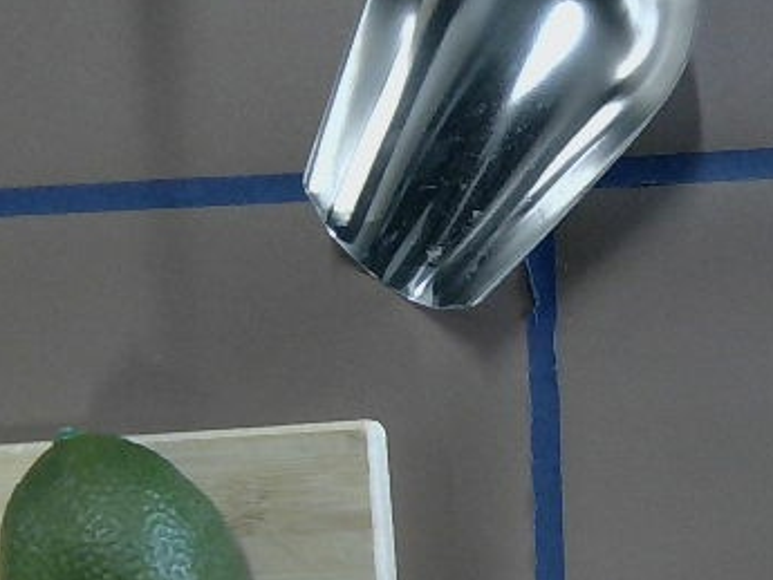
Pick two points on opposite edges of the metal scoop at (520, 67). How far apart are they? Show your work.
True size: about 9.3 cm
Opposite edges: (367, 6), (648, 118)
Size in pixels = sqrt((648 - 367)^2 + (118 - 6)^2) = 302 px
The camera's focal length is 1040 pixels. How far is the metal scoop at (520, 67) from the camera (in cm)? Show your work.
Depth = focal length * true size / size in pixels = 1040 * 9.3 / 302 = 32.0 cm
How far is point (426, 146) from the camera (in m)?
0.329
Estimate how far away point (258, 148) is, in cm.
35.5
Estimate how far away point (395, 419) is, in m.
0.351
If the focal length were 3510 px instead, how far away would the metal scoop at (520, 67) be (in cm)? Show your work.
Depth = focal length * true size / size in pixels = 3510 * 9.3 / 302 = 108.1 cm
